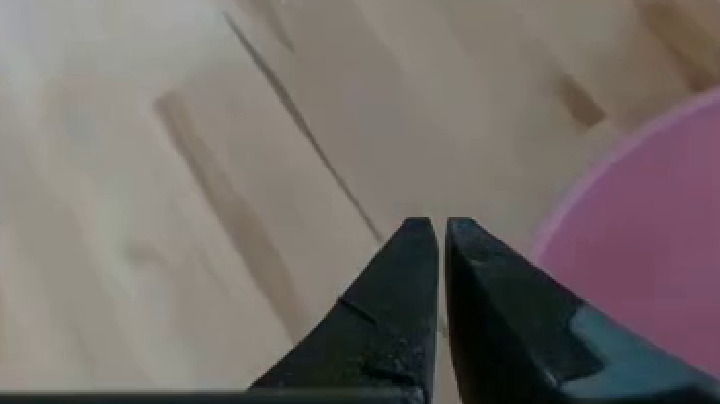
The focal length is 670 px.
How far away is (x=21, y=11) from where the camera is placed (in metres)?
0.29

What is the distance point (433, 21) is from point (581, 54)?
5.4 centimetres

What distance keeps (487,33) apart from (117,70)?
0.488ft

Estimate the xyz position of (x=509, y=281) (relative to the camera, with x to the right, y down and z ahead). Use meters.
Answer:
(0.018, 0.010, 0.082)

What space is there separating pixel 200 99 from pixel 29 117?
7.7cm

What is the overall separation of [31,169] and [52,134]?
0.63 inches

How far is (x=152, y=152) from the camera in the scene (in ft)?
0.86

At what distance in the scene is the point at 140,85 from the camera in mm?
268

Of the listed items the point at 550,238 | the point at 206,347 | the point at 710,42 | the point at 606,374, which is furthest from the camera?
the point at 206,347

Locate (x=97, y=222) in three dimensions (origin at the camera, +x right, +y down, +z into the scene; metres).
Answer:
(-0.100, 0.007, 0.262)

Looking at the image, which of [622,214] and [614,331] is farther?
[622,214]

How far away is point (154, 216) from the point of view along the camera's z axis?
256 mm

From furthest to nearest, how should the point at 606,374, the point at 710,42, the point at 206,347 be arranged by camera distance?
the point at 206,347, the point at 710,42, the point at 606,374

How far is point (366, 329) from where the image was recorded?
7.0 cm

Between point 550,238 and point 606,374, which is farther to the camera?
point 550,238

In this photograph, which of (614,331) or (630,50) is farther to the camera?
(630,50)

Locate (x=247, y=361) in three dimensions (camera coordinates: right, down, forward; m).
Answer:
(-0.039, 0.055, 0.238)

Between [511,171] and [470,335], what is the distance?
14.5 cm

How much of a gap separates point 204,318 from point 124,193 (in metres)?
0.06

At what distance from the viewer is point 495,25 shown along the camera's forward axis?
0.771 ft

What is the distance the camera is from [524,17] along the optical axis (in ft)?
0.76

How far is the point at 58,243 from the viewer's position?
26.4 centimetres

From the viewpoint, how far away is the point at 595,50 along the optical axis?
225 mm
